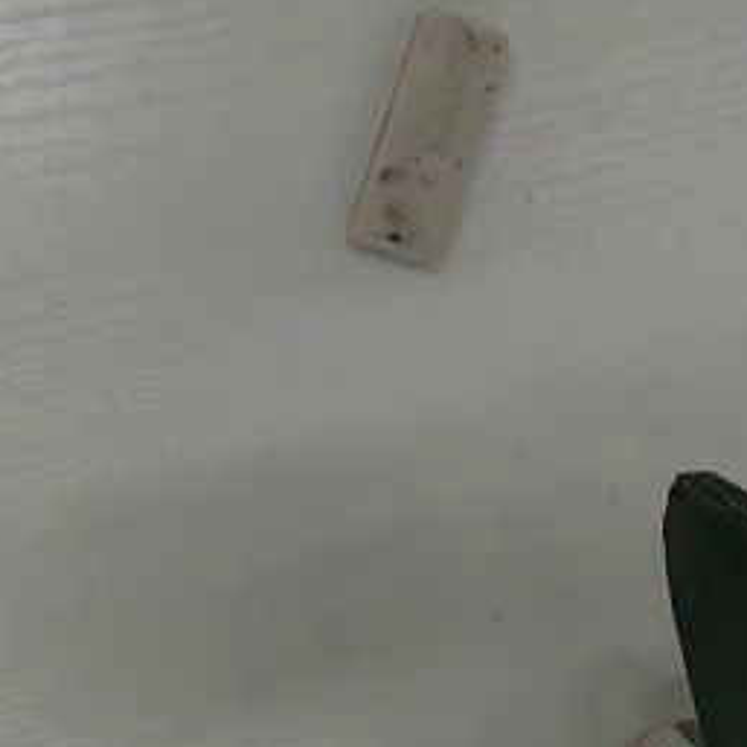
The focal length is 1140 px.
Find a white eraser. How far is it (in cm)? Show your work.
Pixel: (405, 219)
Edge pixels: (392, 254), (469, 22)
Size in the image = √((469 − 392)² + (254 − 22)²) = 244 px
Real size ≈ 5.3 cm
Distance from the camera = focal length × real size ÷ size in the image = 1140 × 5.3 ÷ 244 = 24.8 cm
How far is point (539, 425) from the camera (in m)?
0.267
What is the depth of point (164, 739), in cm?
26.0
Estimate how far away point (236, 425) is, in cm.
25.6
